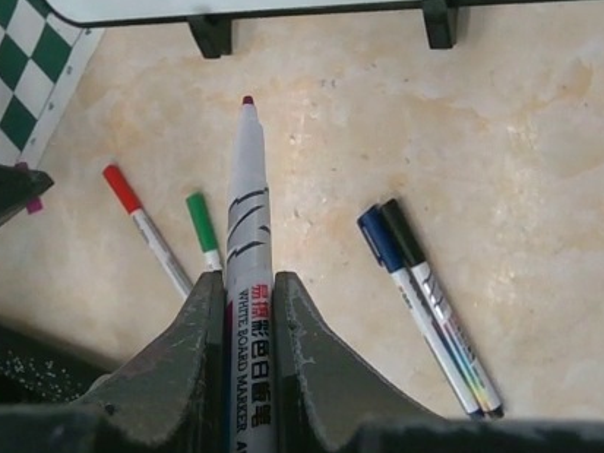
1. Quick one: depth of the spot at pixel x=547, y=373, in inches? Round it.
14
2. dist the spot at pixel x=322, y=97 to the spot at pixel x=110, y=338, in inches? Round it.
11
3. distance camera the spot at pixel x=395, y=275
[inches] Round it.
15
4. Does the spot at pixel x=595, y=260 or the spot at pixel x=136, y=3 sit farther from the camera?
spot at pixel x=136, y=3
5. From this vantage point, how far off is the spot at pixel x=322, y=97, in inches? Round it.
16
6. I'd like the distance from the camera to the spot at pixel x=110, y=338. [inches] Round it.
21
7. What distance separates the spot at pixel x=436, y=345 from the camera, in inches? Round it.
15
